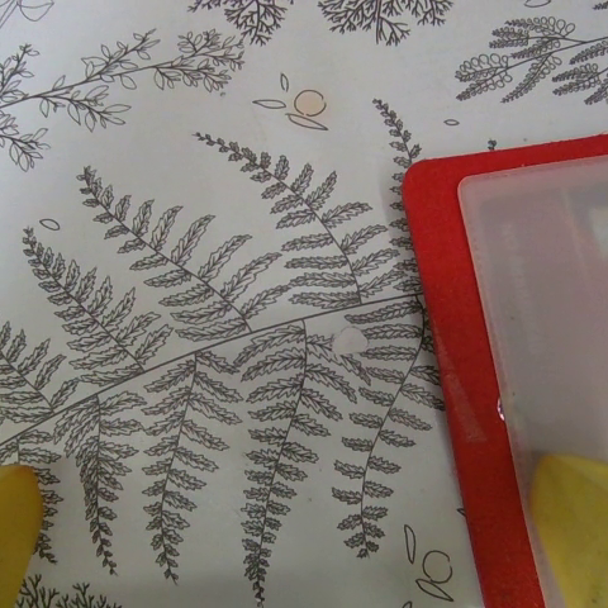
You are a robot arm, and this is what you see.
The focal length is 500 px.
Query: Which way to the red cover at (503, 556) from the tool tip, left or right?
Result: I'm going with right.
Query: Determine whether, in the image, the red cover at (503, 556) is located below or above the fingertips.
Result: In the image, the red cover at (503, 556) is below the fingertips.
